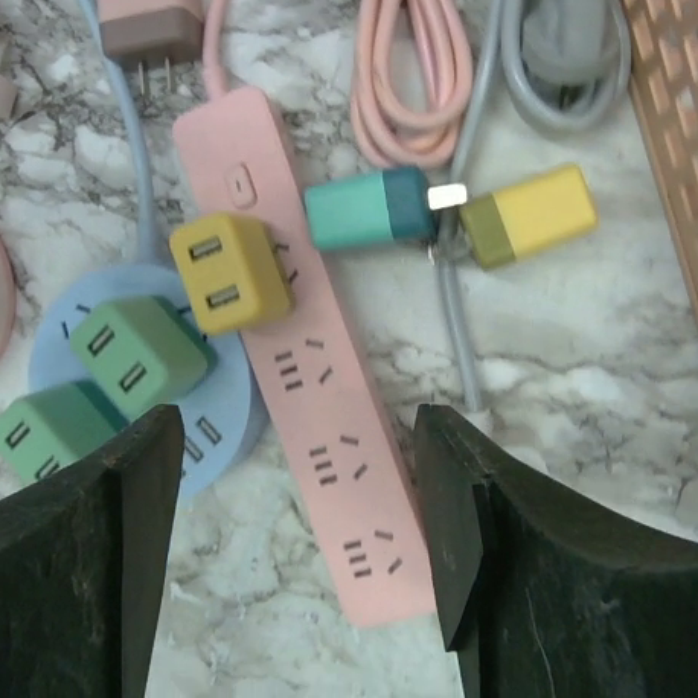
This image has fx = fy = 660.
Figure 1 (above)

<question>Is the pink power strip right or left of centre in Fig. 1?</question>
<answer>left</answer>
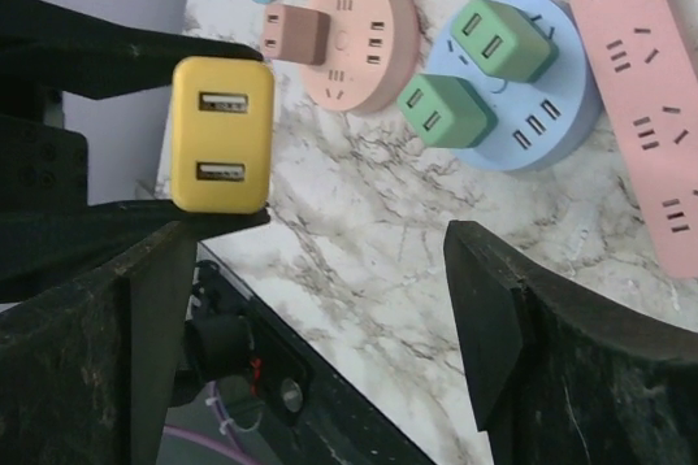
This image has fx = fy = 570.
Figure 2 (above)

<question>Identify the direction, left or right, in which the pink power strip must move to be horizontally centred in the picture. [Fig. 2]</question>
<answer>left</answer>
